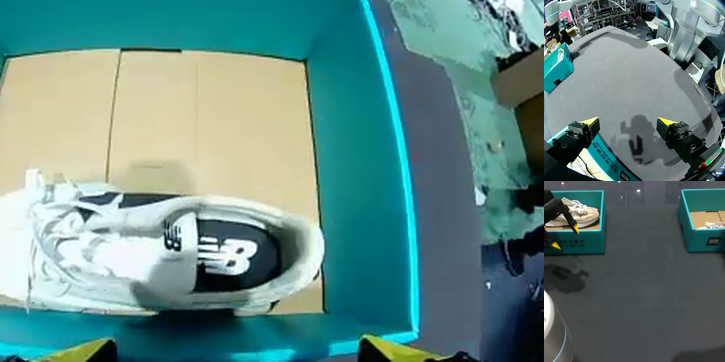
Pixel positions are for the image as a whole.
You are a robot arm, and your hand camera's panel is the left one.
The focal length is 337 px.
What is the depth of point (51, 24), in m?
0.255
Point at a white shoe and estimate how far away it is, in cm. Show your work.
Position in the image: (145, 255)
Edge pixels: (135, 314), (151, 196)
Span in pixels = √((151 − 135)² + (314 − 196)²) = 119 px
Real span ≈ 7.8 cm
Distance from the camera = focal length × real span / span in pixels = 337 × 7.8 / 119 = 22.1 cm
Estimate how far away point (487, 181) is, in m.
1.420
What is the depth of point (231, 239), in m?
0.248
